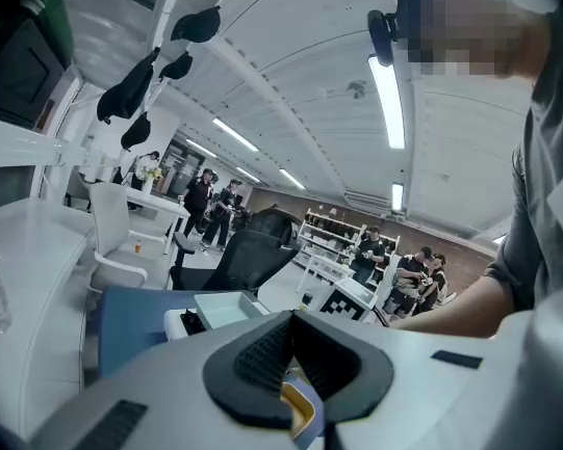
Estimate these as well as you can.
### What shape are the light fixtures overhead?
Long, thin rectangles

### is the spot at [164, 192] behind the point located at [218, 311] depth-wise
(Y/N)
Y

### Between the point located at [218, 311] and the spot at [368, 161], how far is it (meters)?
3.35

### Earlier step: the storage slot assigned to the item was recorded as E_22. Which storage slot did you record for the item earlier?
The storage slot I recorded was E_22.

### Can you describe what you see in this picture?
A wide-angle view from a table shows a bright room with black gripper fingers in front, a person close by on the right, office chairs on the left, and several people and shelves in the background.

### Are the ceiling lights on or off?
The ceiling lights are on.

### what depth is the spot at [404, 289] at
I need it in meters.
1.85

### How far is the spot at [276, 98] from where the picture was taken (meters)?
2.03

